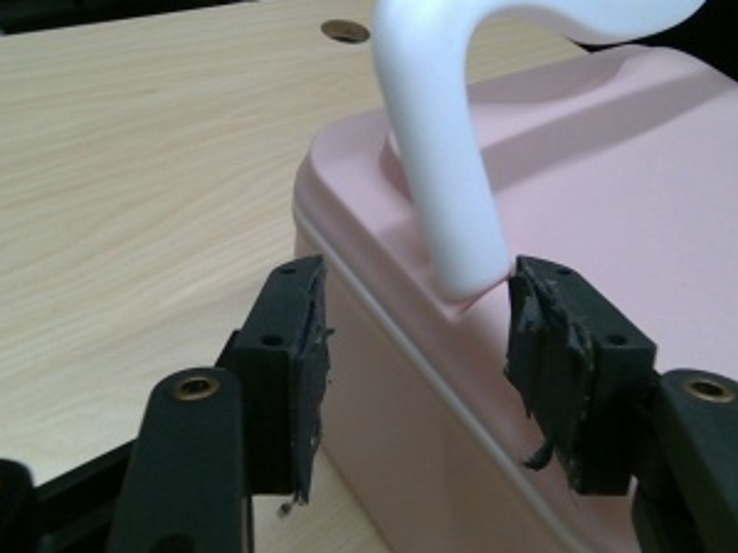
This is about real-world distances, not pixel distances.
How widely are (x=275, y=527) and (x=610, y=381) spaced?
0.20m

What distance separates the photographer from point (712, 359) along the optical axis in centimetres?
11.8

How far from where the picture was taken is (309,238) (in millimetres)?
172

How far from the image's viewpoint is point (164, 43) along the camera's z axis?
0.46 metres

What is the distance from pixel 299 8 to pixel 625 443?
56.8 cm

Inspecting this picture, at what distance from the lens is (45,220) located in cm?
31.4

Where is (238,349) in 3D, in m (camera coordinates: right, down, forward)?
(-0.018, 0.010, 0.075)

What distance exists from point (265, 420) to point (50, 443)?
20.9cm

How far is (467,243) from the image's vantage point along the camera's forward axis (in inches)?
4.36

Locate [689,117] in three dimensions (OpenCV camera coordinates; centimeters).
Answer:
(12.9, -6.4, 21.2)

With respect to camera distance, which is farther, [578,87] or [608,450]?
[578,87]

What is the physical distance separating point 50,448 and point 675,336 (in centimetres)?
24.5

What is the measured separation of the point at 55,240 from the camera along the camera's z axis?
30.6cm

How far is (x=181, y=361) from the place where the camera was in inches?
10.67

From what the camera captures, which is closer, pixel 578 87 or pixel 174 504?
pixel 174 504

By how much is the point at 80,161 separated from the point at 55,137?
0.103 ft

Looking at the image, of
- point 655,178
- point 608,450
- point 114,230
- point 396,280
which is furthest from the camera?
point 114,230

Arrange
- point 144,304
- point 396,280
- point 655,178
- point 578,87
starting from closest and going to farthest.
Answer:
point 396,280 < point 655,178 < point 578,87 < point 144,304

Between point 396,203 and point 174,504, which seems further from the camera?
point 396,203

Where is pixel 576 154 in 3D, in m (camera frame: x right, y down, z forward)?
(0.072, -0.042, 0.184)

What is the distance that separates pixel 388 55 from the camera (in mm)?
117

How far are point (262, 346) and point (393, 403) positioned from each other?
0.340 feet

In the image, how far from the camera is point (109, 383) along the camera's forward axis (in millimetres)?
257
